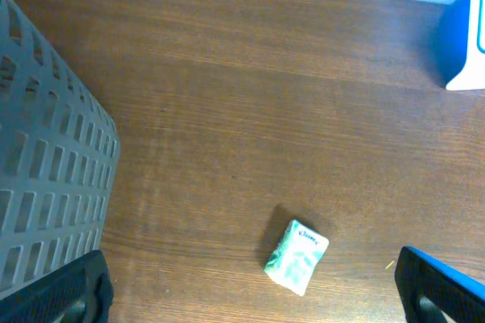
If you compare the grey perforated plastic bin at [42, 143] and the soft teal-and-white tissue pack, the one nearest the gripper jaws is the grey perforated plastic bin.
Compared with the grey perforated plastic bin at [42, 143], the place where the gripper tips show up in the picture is lower.
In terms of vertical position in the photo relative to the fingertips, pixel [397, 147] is further up.
